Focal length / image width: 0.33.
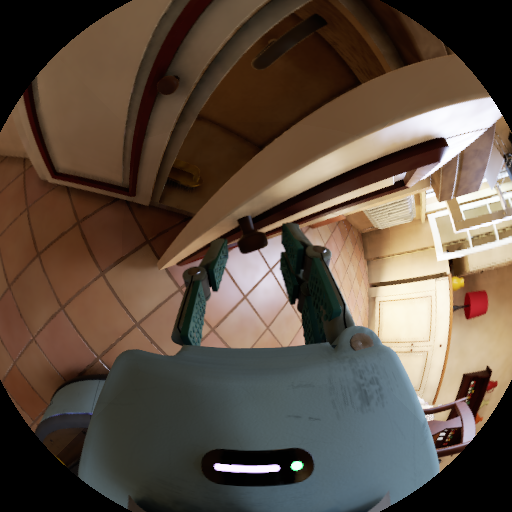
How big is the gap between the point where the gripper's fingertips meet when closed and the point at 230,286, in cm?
45.6

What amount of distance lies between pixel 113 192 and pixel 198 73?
1.222 feet

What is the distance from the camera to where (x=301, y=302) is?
0.104 meters

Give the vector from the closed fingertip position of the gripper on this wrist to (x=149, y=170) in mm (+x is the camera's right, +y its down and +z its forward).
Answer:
(-211, -171, 134)

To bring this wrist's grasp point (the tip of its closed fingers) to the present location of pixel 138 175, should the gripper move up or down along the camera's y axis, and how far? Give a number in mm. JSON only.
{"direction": "up", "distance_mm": 171}

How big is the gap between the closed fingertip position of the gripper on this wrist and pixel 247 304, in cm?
49.8

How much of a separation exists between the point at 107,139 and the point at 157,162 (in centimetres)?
11.4

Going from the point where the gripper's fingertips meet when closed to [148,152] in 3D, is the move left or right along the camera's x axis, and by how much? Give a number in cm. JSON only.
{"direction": "left", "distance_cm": 18.7}

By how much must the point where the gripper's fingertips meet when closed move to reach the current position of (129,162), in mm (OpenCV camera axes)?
(-252, -188, 109)

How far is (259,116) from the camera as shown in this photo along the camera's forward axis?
56.5 centimetres

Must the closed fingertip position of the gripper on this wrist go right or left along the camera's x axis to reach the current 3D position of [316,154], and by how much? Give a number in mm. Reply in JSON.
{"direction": "right", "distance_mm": 24}

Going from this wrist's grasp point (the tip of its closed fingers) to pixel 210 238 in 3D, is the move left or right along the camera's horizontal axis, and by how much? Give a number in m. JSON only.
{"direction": "left", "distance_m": 0.050}

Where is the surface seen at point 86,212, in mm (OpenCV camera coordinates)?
(-476, -122, 300)

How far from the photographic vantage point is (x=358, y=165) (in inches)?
2.88

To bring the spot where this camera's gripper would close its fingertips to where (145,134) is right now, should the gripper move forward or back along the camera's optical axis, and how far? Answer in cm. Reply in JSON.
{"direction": "forward", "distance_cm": 5.0}

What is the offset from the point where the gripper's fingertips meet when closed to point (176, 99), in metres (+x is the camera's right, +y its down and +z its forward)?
(-0.100, -0.200, 0.004)

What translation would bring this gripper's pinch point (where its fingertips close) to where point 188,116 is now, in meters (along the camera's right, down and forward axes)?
(-0.100, -0.209, 0.051)

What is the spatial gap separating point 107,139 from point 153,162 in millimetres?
107

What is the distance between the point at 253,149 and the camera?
0.724 m

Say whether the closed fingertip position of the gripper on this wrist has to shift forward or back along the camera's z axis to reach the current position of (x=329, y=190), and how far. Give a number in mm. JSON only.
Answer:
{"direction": "back", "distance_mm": 36}
